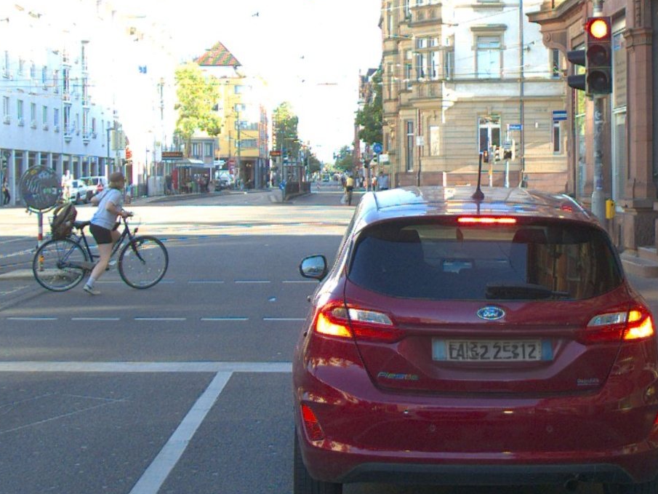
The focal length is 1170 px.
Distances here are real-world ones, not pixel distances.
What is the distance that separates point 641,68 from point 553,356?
44.9ft

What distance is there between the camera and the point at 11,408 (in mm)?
8047

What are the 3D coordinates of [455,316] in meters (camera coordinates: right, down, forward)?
(0.52, 0.27, 4.81)

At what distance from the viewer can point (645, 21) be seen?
17.5 metres

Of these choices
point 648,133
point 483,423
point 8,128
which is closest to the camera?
point 483,423

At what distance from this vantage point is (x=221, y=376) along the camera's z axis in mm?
9266

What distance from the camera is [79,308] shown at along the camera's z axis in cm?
1411

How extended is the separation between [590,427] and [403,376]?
31.4 inches

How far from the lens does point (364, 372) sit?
16.2 ft

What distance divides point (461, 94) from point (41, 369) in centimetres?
5467

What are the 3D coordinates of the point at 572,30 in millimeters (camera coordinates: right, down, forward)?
(5056, -4267, 23919)

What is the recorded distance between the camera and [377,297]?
4.98 metres

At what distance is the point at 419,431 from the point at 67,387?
4.56 m

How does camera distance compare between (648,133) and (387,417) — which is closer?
(387,417)

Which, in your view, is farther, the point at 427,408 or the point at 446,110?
the point at 446,110

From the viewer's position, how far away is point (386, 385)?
16.0 feet

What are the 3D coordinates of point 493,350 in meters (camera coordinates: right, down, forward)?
(0.68, 0.41, 4.83)

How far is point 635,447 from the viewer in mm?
4803

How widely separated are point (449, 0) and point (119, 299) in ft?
165

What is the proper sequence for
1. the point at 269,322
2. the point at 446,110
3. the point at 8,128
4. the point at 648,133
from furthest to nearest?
the point at 8,128 > the point at 446,110 > the point at 648,133 > the point at 269,322

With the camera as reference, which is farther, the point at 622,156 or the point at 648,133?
the point at 622,156

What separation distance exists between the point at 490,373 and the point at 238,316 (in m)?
8.59

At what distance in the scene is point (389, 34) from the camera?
78208 millimetres
